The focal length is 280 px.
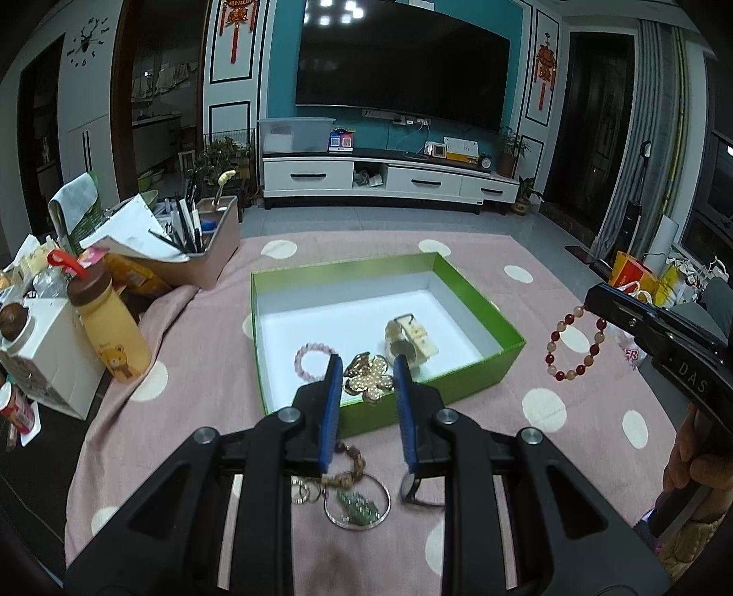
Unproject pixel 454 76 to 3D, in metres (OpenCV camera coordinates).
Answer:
(0.677, -1.646, 1.630)

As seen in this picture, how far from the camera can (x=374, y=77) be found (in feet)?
5.189

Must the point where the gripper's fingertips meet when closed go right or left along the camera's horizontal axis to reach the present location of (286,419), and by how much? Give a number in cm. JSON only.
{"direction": "left", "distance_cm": 2.3}

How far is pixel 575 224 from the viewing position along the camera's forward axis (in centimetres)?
213.1

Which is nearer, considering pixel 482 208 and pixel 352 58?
pixel 352 58

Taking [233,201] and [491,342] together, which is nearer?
[491,342]

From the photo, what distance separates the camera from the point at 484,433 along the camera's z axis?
70mm

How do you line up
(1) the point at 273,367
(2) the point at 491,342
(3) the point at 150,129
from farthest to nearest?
(3) the point at 150,129 > (2) the point at 491,342 > (1) the point at 273,367

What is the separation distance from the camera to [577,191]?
2281 millimetres

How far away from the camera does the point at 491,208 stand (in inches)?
89.10

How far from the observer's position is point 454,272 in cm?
38.6

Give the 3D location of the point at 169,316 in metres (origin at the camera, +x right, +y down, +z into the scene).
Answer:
(-0.278, 0.036, 0.326)

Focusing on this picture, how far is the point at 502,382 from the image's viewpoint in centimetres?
31.8

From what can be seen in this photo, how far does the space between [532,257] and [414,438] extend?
70.0 centimetres

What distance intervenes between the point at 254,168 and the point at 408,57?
1.398 m

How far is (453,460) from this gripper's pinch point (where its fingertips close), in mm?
73

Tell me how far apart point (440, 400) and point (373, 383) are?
1.32 inches

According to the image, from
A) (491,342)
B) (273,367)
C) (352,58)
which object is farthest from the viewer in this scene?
(352,58)

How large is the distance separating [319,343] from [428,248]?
1.140 ft

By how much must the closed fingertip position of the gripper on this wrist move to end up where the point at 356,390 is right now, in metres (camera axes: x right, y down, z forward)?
(-0.004, 0.008, -0.015)

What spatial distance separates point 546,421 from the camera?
0.877 feet

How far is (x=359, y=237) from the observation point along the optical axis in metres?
0.596

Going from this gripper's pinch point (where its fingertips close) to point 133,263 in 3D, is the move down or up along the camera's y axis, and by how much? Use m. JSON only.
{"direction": "up", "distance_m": 0.073}

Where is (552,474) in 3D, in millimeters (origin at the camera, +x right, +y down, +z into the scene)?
(48, 48, 49)

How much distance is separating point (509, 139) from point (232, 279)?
8.250 feet

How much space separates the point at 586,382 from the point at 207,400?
1.682 feet
